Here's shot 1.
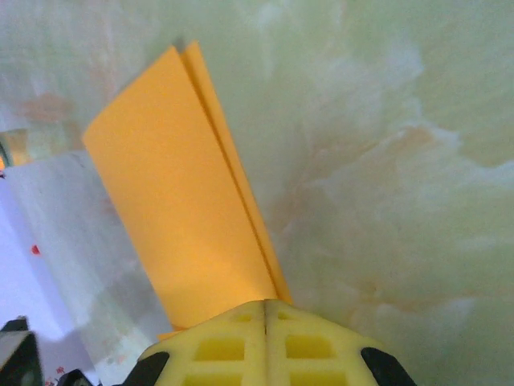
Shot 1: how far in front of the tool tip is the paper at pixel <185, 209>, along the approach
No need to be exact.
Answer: 4 centimeters.
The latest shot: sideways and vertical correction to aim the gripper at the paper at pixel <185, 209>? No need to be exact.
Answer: Left: 3 centimeters and up: 2 centimeters.
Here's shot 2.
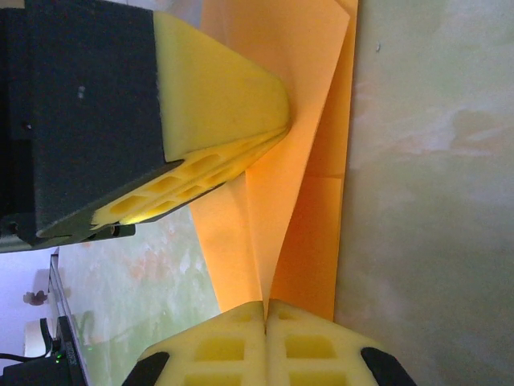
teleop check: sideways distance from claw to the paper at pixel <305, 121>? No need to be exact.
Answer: Right: 1 centimeter.
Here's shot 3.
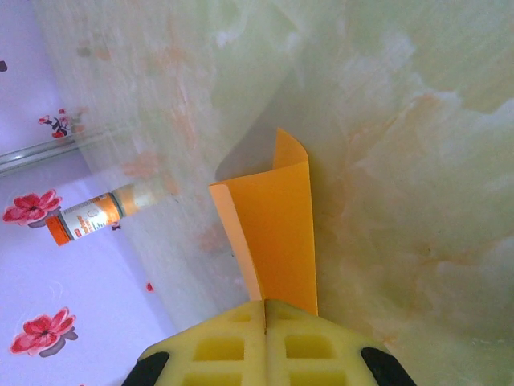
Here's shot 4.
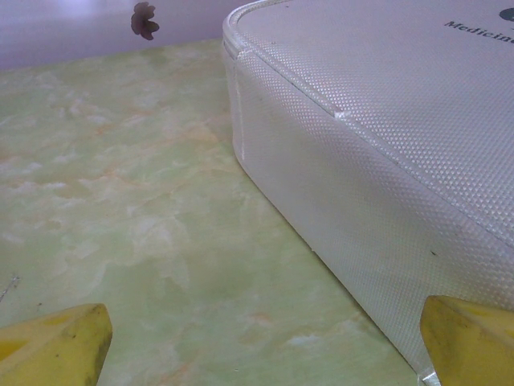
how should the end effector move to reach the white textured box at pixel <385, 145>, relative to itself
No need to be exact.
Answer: Right: 4 centimeters, up: 4 centimeters and forward: 3 centimeters.
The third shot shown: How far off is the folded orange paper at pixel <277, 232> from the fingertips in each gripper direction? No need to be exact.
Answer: Right: 0 centimeters, up: 2 centimeters and forward: 2 centimeters.
